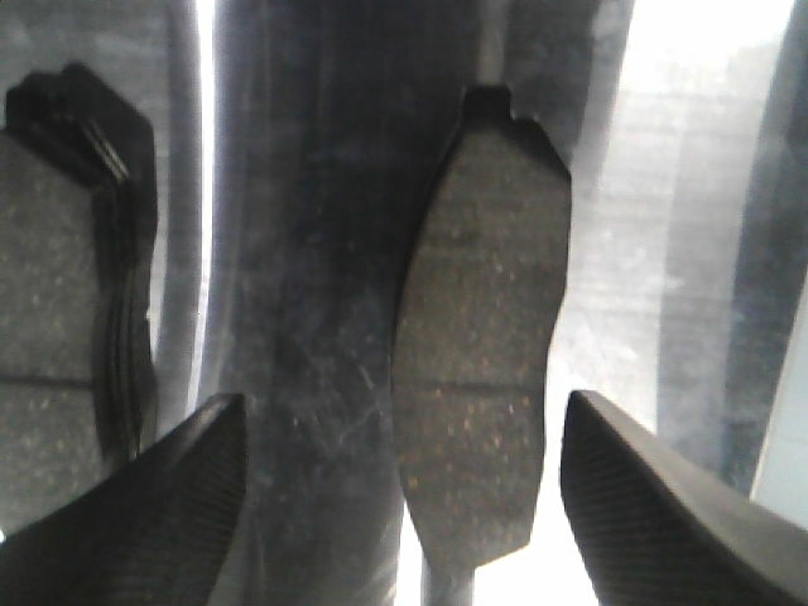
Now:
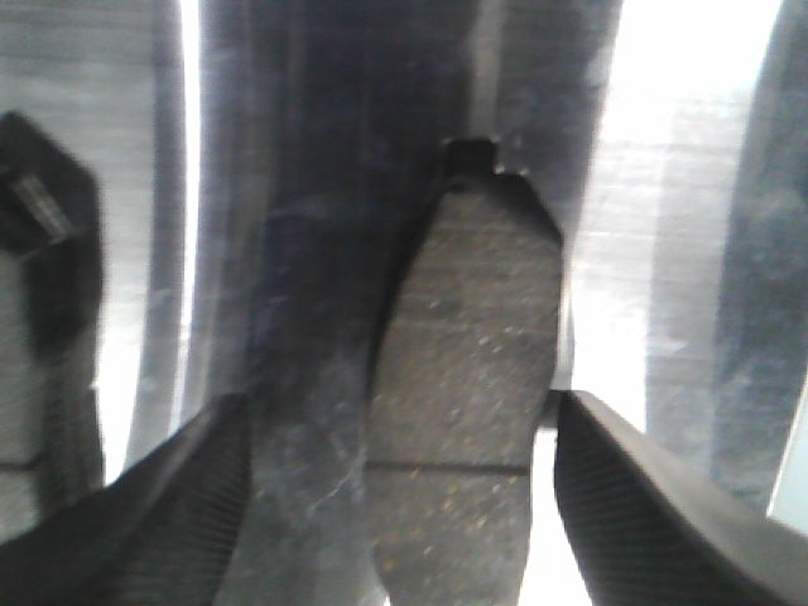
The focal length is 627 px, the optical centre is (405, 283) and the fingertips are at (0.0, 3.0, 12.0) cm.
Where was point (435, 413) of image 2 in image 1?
[456, 336]
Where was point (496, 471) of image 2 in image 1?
[512, 392]
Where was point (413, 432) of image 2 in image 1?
[436, 353]
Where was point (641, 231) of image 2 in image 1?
[650, 175]
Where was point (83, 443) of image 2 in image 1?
[136, 371]
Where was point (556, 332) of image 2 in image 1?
[566, 261]
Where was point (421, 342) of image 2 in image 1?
[443, 270]
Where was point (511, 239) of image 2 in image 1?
[525, 174]
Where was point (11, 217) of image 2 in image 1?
[82, 157]
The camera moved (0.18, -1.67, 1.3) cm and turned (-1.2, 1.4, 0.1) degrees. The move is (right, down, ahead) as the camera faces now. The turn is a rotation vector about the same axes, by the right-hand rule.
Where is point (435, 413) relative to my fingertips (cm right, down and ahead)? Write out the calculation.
In image 1: (456, 336)
Lens distortion: small
Without the rotation = (456, 336) rotated by (1.2, -1.4, -0.1) degrees = (441, 323)
Parallax in y = 323 − 413 = -90 px
Pixels from centre = 323 − 283 = 40 px
Depth = (focal length × move down − pixels from centre × move ahead) ÷ parallax = (627 × (-1.67) − 40 × 1.3) ÷ (-90) = (-1047.09 − 52) ÷ (-90) = -1099.09 ÷ (-90) = 12.2 cm
Right of the camera = (x − centre x) × depth ÷ focal length = (435 − 405) × 12.2 ÷ 627 = 0.6 cm
Down from the camera = (y − centre y) × depth ÷ focal length = (413 − 283) × 12.2 ÷ 627 = 2.5 cm
Offset = (right, down, depth) − fingertips = (0.6, 2.5, 12.2) − (0.0, 3.0, 12.0) = (0.6, -0.5, 0.2) cm
Between the fingers? yes
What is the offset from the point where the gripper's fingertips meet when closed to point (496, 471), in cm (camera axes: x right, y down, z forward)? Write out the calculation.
In image 1: (512, 392)
Lens distortion: small
Without the rotation = (512, 392) rotated by (1.2, -1.4, -0.1) degrees = (496, 378)
Parallax in y = 378 − 471 = -93 px
Pixels from centre = 378 − 283 = 95 px
Depth = (focal length × move down − pixels from centre × move ahead) ÷ parallax = (627 × (-1.67) − 95 × 1.3) ÷ (-93) = (-1047.09 − 123.5) ÷ (-93) = -1170.59 ÷ (-93) = 12.6 cm
Right of the camera = (x − centre x) × depth ÷ focal length = (496 − 405) × 12.6 ÷ 627 = 1.8 cm
Down from the camera = (y − centre y) × depth ÷ focal length = (471 − 283) × 12.6 ÷ 627 = 3.8 cm
Offset = (right, down, depth) − fingertips = (1.8, 3.8, 12.6) − (0.0, 3.0, 12.0) = (1.8, 0.8, 0.6) cm
Between the fingers? yes
